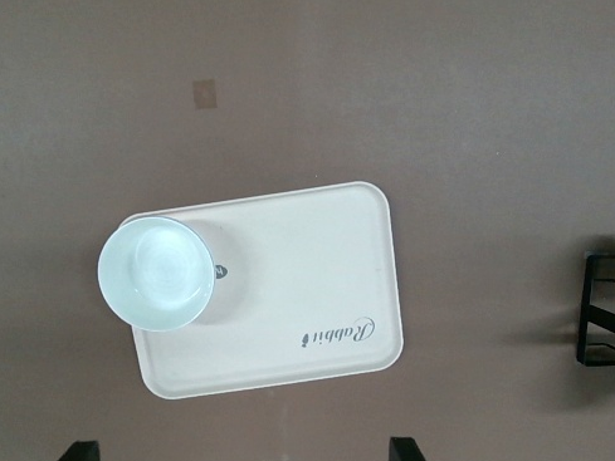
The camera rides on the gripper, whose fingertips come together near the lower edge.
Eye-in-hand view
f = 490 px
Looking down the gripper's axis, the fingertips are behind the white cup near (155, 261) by 37.7 centimetres.
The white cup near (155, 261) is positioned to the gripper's left.
